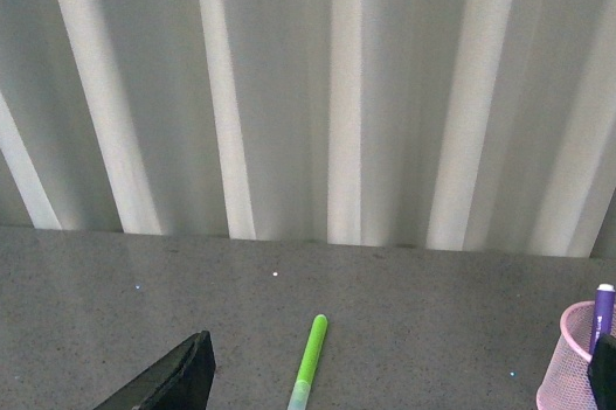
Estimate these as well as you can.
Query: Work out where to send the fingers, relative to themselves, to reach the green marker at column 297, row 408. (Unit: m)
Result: left 0.060 meters, down 0.261 meters, forward 0.216 meters
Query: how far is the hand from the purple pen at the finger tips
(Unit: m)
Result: 0.366 meters
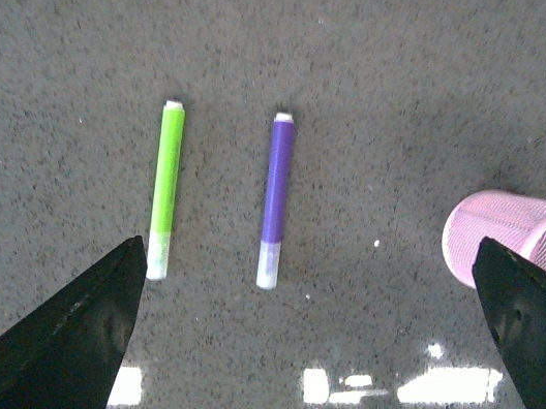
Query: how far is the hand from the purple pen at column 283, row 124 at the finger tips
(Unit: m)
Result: 0.210 meters
